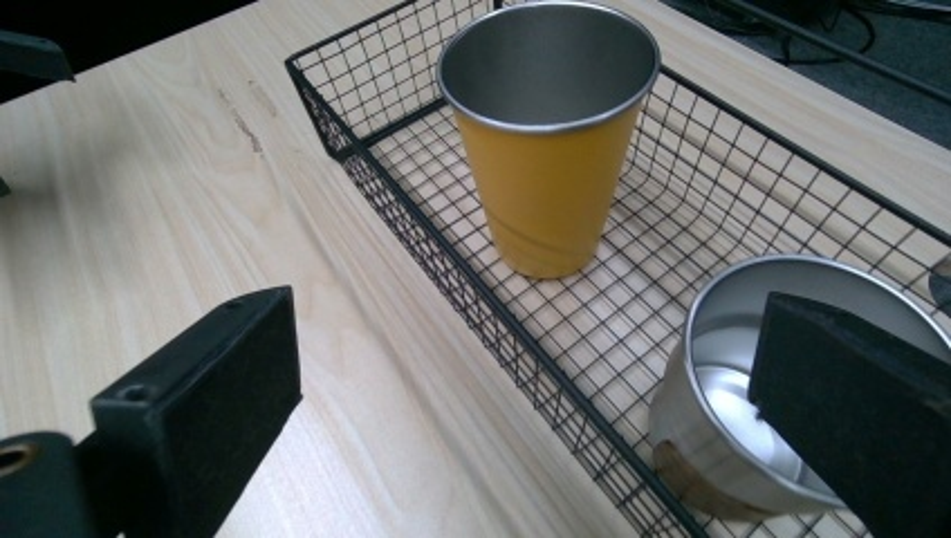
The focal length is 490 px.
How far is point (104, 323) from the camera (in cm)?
27.6
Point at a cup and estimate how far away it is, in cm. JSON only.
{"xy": [550, 66], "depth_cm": 23.1}
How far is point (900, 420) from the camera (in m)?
0.062
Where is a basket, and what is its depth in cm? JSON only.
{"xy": [384, 128], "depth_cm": 33.8}
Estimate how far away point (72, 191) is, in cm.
33.7
